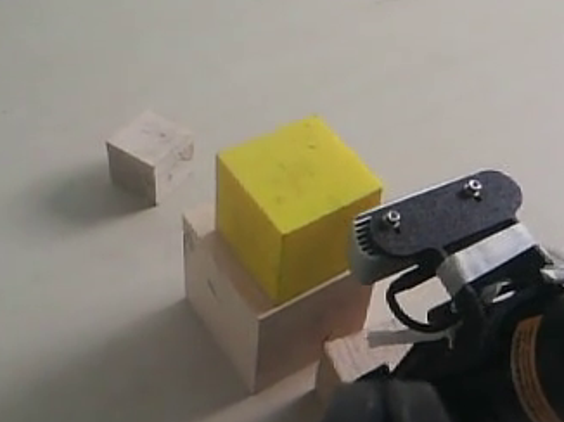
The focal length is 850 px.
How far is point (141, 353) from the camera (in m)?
0.494
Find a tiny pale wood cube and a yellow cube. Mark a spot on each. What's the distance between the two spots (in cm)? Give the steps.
Tiny pale wood cube: pixel (149, 149), depth ≈ 54.9 cm
Yellow cube: pixel (294, 187), depth ≈ 41.3 cm
Offset in the image plane ≈ 11.1 cm
Depth offset = 54.9 - 41.3 = 13.6 cm
Straight-line distance = sqrt(offset in the image plane^2 + depth offset^2) = sqrt(11.1^2 + 13.6^2) = 17.6 cm
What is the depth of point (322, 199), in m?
0.410
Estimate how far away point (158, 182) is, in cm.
55.5
